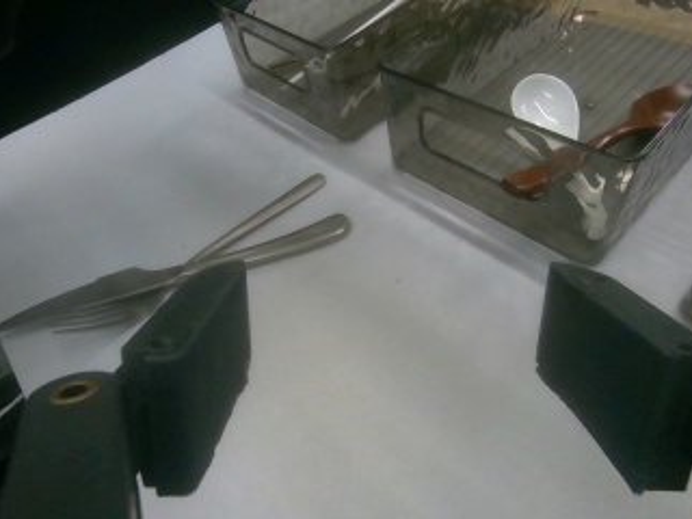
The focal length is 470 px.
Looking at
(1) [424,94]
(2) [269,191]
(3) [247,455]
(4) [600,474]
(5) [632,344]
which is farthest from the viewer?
(2) [269,191]

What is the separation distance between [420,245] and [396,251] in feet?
0.05

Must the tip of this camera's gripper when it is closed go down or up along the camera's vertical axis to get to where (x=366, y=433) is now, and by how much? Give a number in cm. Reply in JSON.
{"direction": "down", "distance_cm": 7.5}

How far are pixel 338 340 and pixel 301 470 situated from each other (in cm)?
6.7

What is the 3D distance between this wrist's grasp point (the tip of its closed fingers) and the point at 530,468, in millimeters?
137

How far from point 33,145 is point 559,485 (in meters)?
0.48

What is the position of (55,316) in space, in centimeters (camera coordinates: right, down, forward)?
(-17.9, 3.5, 29.0)

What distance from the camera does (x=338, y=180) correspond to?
0.33m

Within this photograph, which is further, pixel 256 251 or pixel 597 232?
pixel 256 251

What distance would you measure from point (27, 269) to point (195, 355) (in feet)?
1.07

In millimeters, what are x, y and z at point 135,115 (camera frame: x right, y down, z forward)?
(-193, -132, 431)

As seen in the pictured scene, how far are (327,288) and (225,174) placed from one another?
0.463ft

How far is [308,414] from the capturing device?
0.754ft

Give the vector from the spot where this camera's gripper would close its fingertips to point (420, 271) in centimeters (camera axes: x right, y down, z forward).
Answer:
(3.3, 0.0, 15.9)

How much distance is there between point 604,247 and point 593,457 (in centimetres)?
10.5

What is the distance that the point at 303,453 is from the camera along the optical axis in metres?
0.22

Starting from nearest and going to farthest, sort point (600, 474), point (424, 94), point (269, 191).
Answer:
point (600, 474)
point (424, 94)
point (269, 191)

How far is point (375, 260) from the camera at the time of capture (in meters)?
0.28

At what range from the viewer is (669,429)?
69mm

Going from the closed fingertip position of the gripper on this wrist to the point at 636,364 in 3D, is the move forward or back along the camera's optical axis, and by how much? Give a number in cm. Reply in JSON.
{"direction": "back", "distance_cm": 4.1}

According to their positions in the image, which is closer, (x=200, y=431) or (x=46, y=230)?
(x=200, y=431)

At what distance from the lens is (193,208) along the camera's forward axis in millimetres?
339

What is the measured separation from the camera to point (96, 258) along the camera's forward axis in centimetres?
32.4

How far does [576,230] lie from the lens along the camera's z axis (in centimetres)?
23.8

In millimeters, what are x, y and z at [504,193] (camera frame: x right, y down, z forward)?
(88, -37, 259)

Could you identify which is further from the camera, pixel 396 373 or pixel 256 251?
pixel 256 251

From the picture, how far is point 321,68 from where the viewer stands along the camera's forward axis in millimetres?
312
